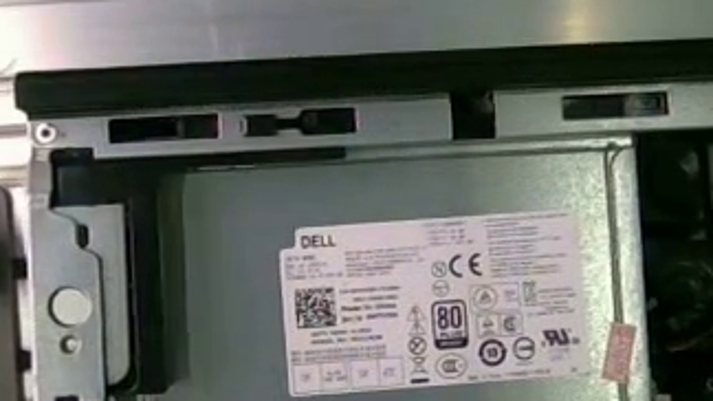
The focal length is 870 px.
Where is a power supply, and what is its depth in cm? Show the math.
Position in the image: (397, 300)
Endpoints: (169, 307), (637, 277)
Size in pixels = √((637 − 169)² + (307 − 277)²) = 469 px
Physical size ≈ 12.0 cm
Depth = focal length × physical size / size in pixels = 870 × 12.0 / 469 = 22.3 cm
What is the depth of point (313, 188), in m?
0.222
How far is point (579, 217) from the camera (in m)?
0.224
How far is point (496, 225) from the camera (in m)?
0.223
